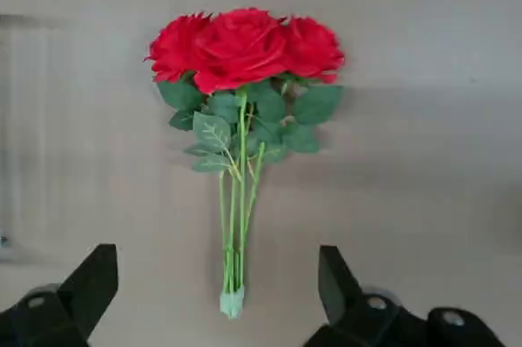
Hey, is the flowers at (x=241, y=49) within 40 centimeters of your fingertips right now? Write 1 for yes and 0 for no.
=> 1
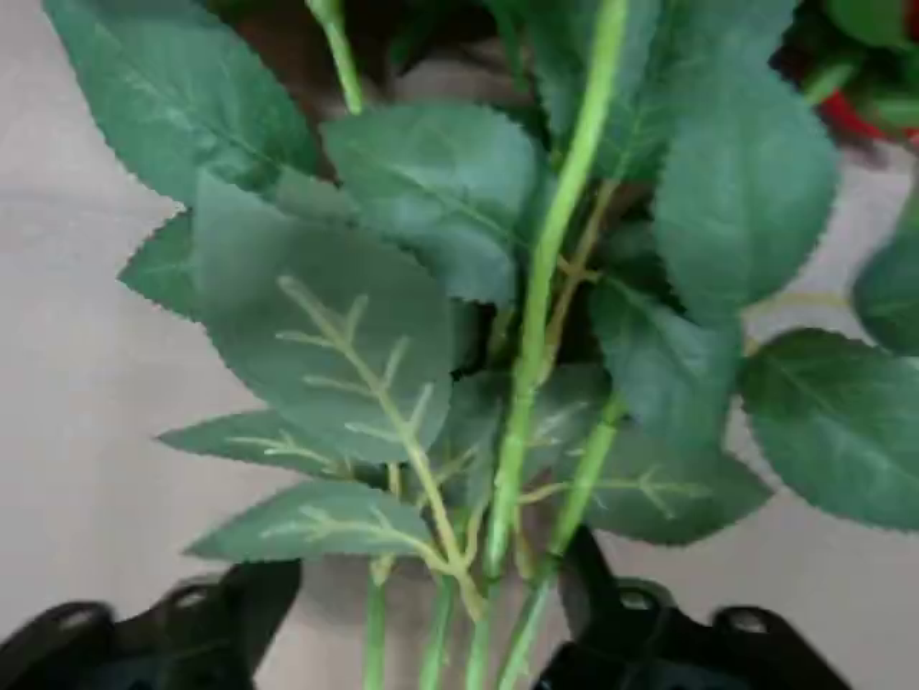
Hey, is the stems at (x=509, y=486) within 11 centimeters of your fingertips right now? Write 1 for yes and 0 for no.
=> 1
